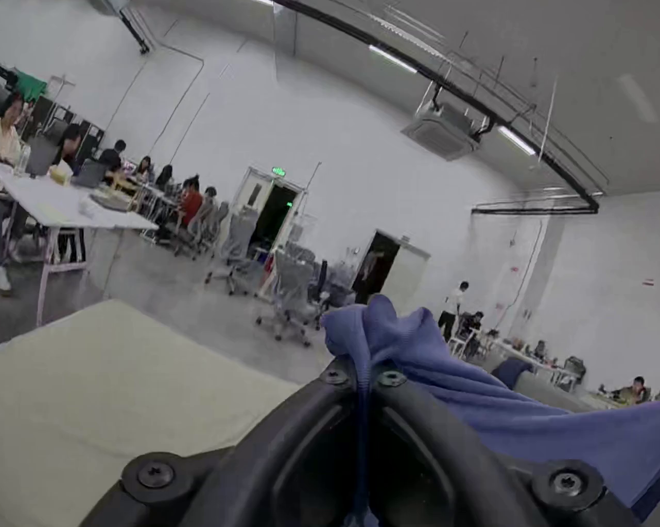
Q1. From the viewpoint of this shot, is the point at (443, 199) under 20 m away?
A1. Yes

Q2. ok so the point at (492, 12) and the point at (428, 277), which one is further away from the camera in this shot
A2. The point at (428, 277)

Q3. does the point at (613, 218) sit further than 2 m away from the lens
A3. Yes

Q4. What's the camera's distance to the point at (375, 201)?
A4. 7.24 m

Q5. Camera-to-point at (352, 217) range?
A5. 7.22 m

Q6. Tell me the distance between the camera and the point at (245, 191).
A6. 6.90 m

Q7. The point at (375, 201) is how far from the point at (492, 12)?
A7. 5.12 m

